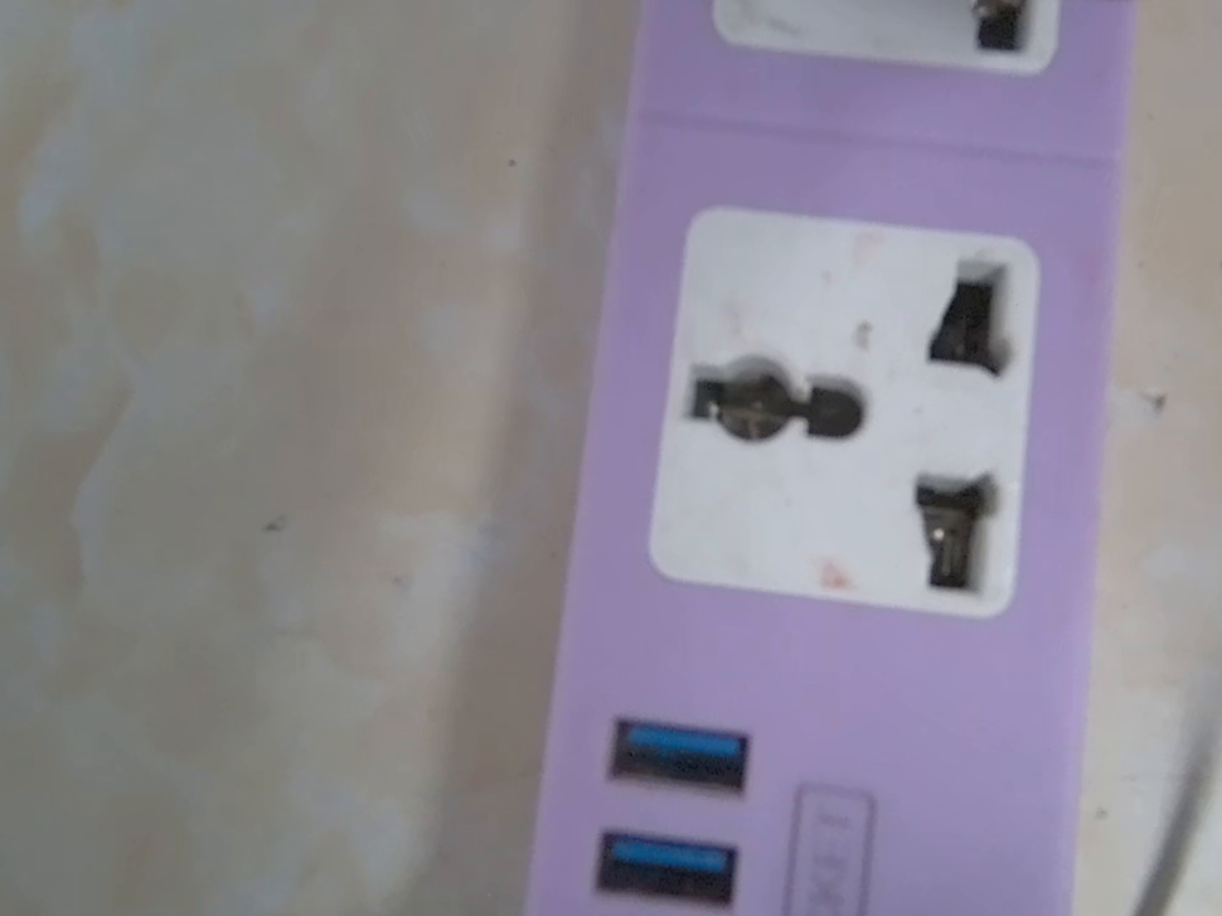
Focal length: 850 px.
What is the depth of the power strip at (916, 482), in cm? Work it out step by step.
Real span ≈ 4.4 cm
Edge pixels: (583, 451), (1099, 500)
Span in the image = √((1099 - 583)² + (500 - 451)²) = 518 px
Depth = focal length × real span / span in the image = 850 × 4.4 / 518 = 7.2 cm
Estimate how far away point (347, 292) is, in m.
0.106
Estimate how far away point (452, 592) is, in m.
0.101
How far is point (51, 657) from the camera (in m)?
0.101
